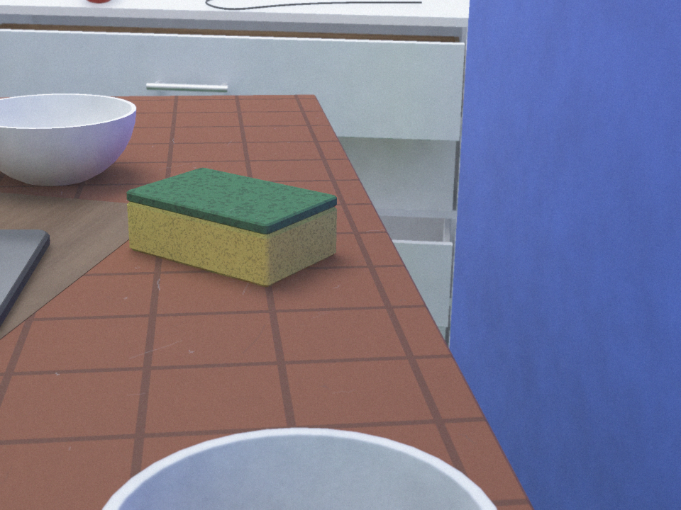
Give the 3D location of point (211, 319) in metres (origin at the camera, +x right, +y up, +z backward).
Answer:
(-0.064, -0.032, -0.512)

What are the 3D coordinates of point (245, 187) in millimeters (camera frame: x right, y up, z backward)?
(-55, 40, -603)

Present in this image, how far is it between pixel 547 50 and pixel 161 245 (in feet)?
1.261

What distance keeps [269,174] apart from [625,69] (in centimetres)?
26.3

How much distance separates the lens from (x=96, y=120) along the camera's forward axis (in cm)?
78.4

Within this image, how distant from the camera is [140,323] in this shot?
1.661 feet

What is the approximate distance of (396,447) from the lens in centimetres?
24.0

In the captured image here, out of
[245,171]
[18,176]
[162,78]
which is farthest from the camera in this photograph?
[162,78]

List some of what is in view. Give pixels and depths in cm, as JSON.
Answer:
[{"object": "sponge", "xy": [233, 224], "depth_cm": 55.1}]

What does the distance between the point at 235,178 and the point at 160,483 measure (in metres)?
0.404

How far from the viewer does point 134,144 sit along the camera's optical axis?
843 mm

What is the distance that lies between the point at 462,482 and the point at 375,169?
4.971 feet

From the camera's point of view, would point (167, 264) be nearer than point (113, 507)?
No

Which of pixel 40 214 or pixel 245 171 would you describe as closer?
pixel 40 214

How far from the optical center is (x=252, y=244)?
54.8 cm

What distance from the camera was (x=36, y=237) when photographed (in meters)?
0.597

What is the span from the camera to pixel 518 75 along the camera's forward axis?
895 mm

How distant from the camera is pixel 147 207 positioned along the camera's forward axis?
1.925 ft
